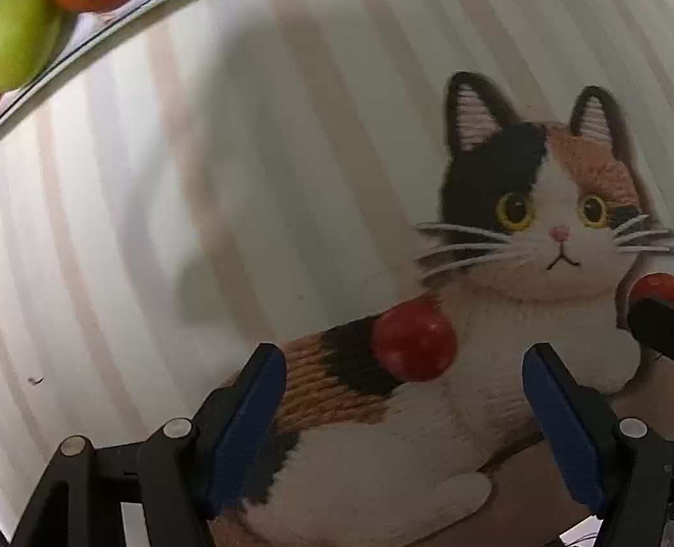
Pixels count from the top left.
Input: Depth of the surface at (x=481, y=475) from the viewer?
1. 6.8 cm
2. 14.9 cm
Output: 2
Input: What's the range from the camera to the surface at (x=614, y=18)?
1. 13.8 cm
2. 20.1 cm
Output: 1
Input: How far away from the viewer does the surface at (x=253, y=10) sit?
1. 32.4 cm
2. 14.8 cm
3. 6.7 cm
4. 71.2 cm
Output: 2
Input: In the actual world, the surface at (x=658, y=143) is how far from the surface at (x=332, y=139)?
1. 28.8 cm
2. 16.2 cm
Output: 2
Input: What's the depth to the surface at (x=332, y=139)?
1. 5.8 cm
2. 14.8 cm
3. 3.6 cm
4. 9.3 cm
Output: 2
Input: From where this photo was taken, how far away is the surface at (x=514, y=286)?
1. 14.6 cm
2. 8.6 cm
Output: 1
